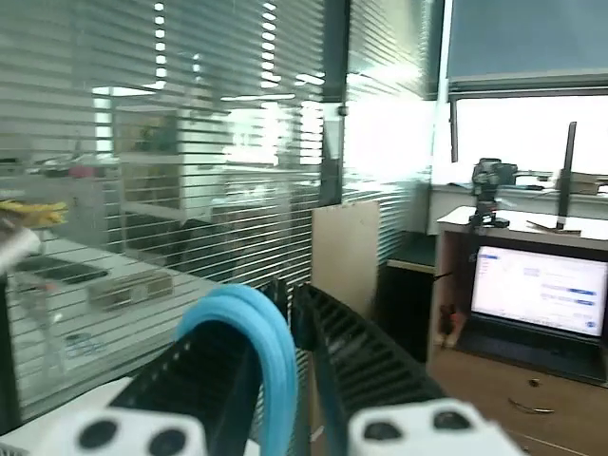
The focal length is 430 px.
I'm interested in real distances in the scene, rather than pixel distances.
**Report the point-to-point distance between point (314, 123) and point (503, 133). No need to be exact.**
1.3m.

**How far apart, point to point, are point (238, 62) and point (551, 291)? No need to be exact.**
1.2m.

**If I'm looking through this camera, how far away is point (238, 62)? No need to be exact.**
0.9m.

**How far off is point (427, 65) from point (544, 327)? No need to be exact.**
1.1m.

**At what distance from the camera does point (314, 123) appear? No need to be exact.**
1.2m.

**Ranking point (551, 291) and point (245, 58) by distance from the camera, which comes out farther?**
Point (551, 291).

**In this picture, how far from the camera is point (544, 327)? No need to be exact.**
1.5m.

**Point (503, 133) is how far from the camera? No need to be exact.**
2.0m.

